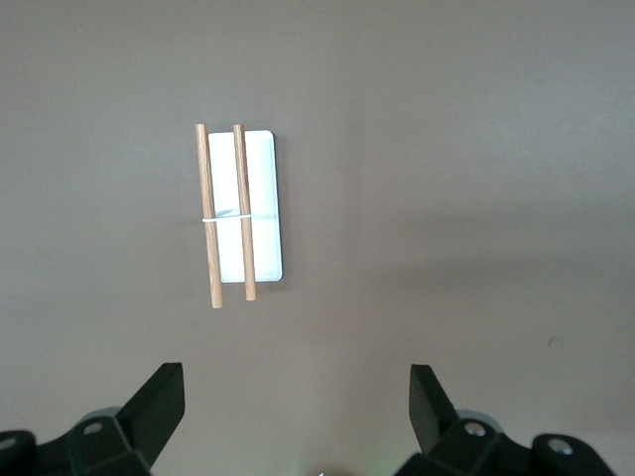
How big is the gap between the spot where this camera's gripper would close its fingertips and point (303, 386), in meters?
0.55

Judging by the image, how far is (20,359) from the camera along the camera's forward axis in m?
0.69

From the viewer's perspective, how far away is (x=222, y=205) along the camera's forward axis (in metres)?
0.61

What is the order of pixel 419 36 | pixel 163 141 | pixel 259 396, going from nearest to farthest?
pixel 419 36, pixel 163 141, pixel 259 396

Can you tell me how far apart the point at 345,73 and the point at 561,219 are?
1.359ft

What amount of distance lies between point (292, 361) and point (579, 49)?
2.201 feet

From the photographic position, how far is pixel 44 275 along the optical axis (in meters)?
0.66

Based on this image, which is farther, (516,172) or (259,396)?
(259,396)

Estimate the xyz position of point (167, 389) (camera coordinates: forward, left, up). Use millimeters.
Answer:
(137, 55, -53)

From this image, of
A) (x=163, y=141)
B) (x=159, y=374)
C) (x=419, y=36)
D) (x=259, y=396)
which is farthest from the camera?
(x=259, y=396)

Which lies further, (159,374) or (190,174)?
(190,174)

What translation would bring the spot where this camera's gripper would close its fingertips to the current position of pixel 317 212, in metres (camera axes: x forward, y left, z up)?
(0.462, -0.006, 0.110)

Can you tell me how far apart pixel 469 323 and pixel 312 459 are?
0.38 metres

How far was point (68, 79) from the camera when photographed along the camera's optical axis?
608 mm

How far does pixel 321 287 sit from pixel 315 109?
0.939 ft

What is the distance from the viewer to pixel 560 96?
1.919ft

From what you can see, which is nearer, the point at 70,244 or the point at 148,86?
the point at 148,86

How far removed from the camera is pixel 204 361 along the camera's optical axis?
0.67 metres

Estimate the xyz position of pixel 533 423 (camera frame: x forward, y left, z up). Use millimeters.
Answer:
(669, -374, -319)

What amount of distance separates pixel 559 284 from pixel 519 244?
0.316 feet

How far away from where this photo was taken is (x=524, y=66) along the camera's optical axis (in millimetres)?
580

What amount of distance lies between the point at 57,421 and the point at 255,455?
1.218 feet

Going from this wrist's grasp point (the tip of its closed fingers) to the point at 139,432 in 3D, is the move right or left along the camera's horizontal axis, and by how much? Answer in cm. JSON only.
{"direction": "left", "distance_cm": 4.5}

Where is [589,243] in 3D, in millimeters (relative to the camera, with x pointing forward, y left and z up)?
(618, -436, -2)

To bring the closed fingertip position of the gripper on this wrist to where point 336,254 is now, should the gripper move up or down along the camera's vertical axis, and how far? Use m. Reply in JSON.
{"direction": "up", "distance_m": 0.042}

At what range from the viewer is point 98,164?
0.63 metres

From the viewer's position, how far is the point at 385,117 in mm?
599
